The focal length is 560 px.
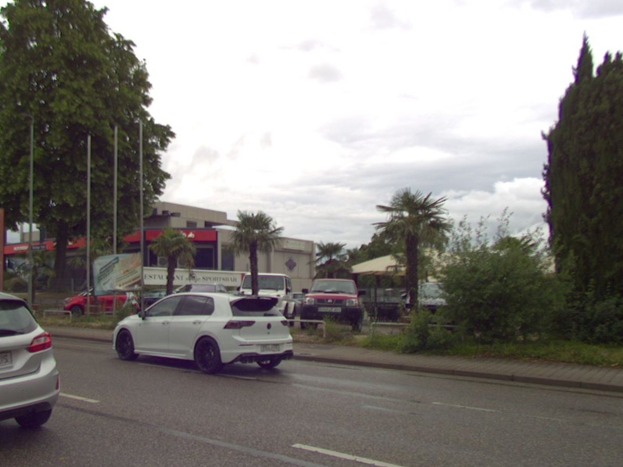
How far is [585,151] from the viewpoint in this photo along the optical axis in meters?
14.5

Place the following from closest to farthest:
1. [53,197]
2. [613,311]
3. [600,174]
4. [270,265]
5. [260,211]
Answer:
[613,311] < [600,174] < [260,211] < [53,197] < [270,265]

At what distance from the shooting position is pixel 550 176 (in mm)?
15418

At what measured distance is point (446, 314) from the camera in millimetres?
14102

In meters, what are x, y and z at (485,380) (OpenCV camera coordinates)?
(2.95, 2.47, 10.20)

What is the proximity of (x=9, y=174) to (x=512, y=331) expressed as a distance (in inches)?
982

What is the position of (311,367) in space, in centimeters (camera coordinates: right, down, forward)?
(-2, 257, 1113)

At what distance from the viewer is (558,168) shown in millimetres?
15125

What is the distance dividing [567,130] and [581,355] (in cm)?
571

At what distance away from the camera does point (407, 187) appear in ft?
48.6

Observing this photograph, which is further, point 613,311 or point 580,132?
point 580,132

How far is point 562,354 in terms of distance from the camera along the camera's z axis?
481 inches

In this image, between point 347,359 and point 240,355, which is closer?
point 240,355

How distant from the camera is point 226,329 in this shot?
941 cm

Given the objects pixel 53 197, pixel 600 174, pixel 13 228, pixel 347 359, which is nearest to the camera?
pixel 347 359

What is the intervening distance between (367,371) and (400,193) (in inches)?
211

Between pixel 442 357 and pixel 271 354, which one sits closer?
pixel 271 354

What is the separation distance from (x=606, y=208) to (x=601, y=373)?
4.76 metres

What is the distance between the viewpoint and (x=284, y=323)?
9424 mm

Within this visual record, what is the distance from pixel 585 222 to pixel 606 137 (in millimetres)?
1911

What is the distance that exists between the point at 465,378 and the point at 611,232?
19.9 feet

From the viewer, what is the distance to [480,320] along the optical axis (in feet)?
44.3

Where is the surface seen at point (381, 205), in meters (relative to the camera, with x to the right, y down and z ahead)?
(1.80, -0.70, 15.62)
